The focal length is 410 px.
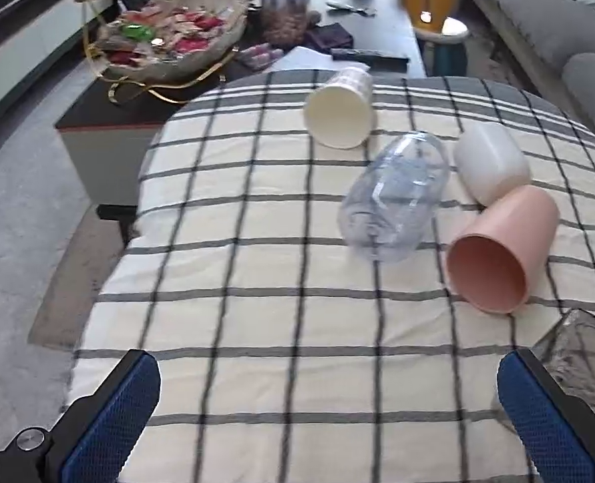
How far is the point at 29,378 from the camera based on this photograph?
758mm

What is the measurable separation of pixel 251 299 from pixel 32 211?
112.8cm

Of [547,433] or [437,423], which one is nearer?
[547,433]

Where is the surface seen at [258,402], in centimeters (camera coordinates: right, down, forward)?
(-2.8, 11.1, 26.7)

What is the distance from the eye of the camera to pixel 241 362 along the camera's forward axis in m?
0.286

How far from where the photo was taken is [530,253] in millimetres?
262

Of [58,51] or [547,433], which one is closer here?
[547,433]

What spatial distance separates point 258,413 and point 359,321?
0.102 m

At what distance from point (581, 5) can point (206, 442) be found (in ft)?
6.364

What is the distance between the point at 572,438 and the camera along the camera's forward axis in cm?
6.2

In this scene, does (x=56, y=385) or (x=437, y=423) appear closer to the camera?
(x=437, y=423)

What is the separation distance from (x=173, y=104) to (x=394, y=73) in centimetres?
40.8

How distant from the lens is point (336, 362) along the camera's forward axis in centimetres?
28.4

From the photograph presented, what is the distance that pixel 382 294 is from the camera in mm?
319

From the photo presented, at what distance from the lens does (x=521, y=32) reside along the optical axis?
1.178 metres

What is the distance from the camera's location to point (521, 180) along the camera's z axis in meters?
0.335

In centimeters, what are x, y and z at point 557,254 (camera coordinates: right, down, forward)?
(24.6, 1.3, 33.4)

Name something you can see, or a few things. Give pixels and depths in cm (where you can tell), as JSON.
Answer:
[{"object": "cream paper cup", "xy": [340, 107], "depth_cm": 40.1}, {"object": "clear plastic cup", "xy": [397, 198]}, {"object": "white cup", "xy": [491, 164], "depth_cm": 34.2}, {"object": "desk", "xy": [267, 383], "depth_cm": 27.5}]
